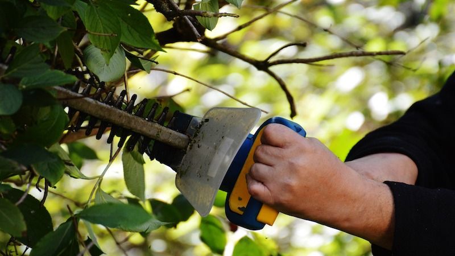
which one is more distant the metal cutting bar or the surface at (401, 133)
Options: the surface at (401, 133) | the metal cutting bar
the surface at (401, 133)
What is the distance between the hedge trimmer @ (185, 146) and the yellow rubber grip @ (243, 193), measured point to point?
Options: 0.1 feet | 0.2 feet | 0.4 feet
0.4 feet
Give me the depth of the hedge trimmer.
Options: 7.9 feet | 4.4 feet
4.4 feet
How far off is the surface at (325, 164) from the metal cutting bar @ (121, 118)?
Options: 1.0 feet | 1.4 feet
1.0 feet
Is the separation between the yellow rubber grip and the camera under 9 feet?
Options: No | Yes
Yes
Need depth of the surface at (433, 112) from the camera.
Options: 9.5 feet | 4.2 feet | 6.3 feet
6.3 feet
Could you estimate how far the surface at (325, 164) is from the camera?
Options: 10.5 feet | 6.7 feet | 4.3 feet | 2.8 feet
4.3 feet
